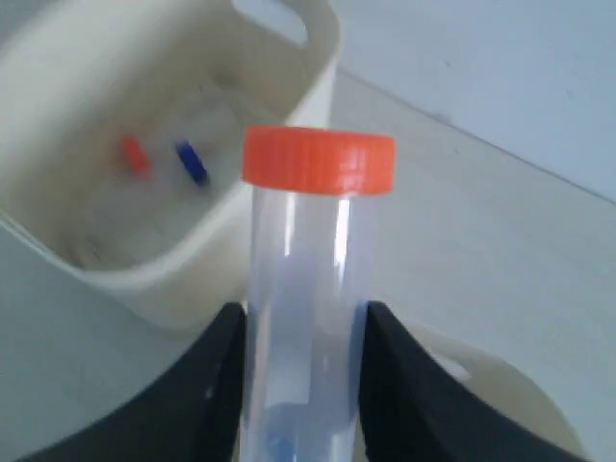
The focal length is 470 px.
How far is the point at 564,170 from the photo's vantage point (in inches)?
17.45

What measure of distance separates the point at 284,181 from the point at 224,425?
40mm

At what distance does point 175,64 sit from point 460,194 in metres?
0.284

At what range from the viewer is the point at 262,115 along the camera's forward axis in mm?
477

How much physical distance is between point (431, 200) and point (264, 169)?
36.6 centimetres

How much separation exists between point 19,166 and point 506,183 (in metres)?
0.399

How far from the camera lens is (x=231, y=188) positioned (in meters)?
0.441

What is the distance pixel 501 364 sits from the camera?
0.726ft

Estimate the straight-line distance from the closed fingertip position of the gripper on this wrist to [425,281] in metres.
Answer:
0.293

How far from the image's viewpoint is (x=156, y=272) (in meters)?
0.265

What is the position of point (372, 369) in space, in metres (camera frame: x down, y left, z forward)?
(0.032, -0.013, 0.096)

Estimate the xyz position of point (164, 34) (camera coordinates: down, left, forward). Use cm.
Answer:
(-14.6, 11.9, 39.7)

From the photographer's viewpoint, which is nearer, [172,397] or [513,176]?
[172,397]

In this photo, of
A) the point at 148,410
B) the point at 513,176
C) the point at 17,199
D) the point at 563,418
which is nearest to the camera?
the point at 148,410

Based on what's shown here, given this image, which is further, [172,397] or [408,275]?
[408,275]

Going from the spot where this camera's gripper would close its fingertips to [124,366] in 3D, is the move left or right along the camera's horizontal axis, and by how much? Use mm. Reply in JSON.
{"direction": "left", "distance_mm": 142}

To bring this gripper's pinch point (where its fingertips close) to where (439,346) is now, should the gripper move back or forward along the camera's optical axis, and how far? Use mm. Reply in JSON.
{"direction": "forward", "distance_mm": 112}

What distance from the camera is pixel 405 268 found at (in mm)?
401

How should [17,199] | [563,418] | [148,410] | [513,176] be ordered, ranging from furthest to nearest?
[513,176], [17,199], [563,418], [148,410]

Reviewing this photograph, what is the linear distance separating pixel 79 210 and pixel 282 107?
20.4 cm

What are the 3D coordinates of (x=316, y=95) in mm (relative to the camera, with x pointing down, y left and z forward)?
(-72, -6, 298)

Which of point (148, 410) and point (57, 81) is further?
point (57, 81)

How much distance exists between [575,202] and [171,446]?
44.8cm

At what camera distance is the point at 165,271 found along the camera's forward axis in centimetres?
26.5

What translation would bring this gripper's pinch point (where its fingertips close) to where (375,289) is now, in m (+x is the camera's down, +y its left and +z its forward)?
(0.034, -0.058, 0.273)

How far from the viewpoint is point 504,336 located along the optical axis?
0.371 metres

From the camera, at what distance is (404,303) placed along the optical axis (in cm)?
38.6
